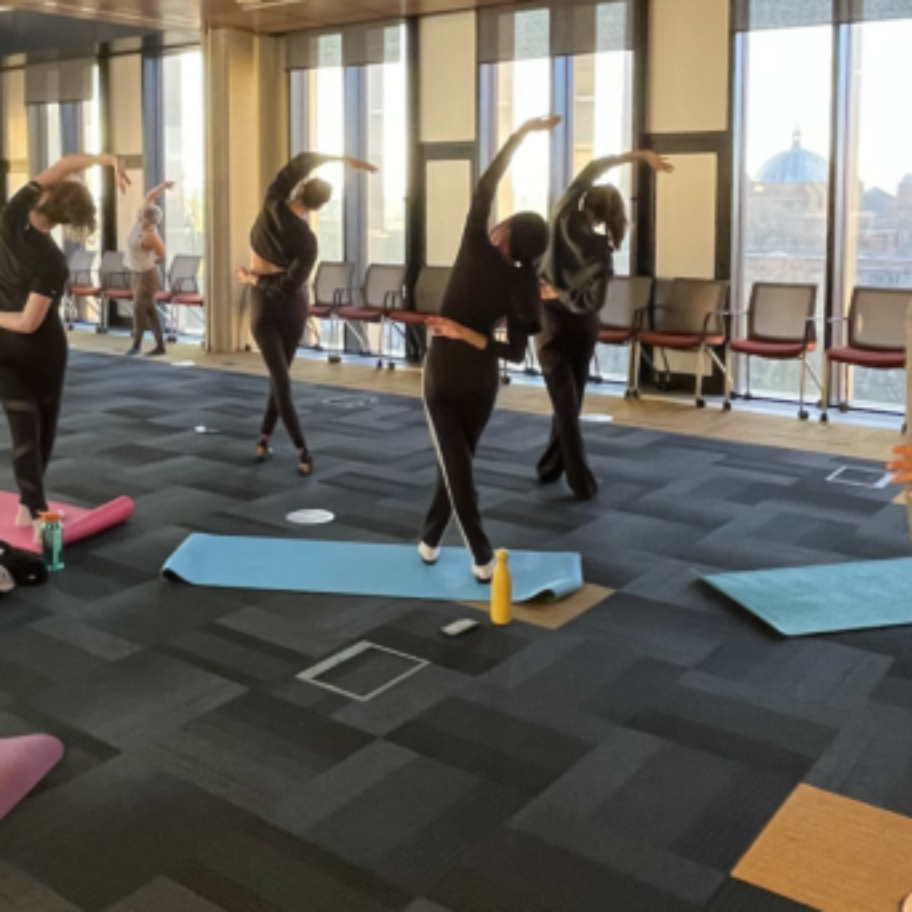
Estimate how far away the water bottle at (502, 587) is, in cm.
459.0
